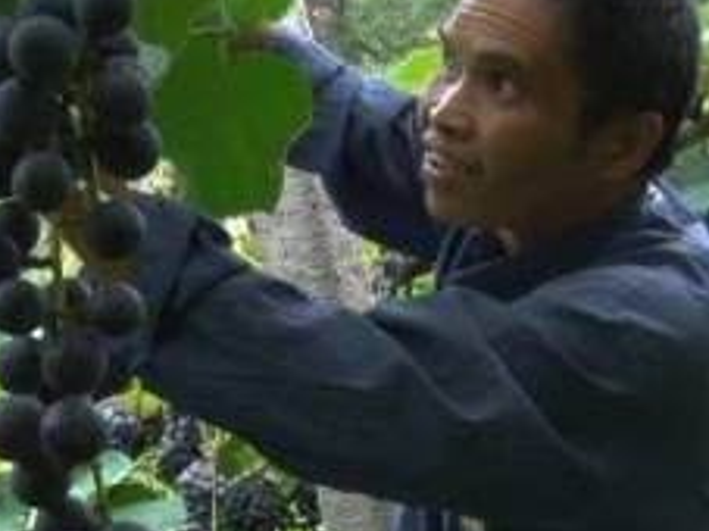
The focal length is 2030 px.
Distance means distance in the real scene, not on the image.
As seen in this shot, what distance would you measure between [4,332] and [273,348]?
63 centimetres

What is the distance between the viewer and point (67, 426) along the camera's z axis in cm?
63

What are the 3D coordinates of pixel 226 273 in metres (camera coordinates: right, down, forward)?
(-0.08, 0.00, 1.25)

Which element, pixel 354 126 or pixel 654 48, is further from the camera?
pixel 354 126

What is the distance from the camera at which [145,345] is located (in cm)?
125

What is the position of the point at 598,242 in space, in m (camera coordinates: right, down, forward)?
(0.20, -0.02, 1.70)

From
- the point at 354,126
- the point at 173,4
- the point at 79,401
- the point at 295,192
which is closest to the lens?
the point at 79,401

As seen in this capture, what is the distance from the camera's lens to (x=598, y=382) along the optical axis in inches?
58.0

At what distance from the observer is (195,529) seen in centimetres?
274

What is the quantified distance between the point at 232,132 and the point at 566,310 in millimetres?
445

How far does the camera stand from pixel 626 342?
1.49 meters

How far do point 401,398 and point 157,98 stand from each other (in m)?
0.34

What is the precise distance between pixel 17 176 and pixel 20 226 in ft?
0.09

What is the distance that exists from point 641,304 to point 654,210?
34cm

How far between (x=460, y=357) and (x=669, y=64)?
0.42 meters

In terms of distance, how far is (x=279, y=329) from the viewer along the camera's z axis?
1.29m

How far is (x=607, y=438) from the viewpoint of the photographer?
4.95 ft

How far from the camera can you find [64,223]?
2.34 ft

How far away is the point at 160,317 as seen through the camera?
125 centimetres

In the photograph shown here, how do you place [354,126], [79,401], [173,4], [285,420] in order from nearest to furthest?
[79,401]
[173,4]
[285,420]
[354,126]

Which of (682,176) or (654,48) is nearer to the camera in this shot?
(654,48)

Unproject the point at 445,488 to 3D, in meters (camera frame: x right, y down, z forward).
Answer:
(0.06, 0.15, 1.39)

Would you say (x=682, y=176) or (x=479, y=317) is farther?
(x=682, y=176)
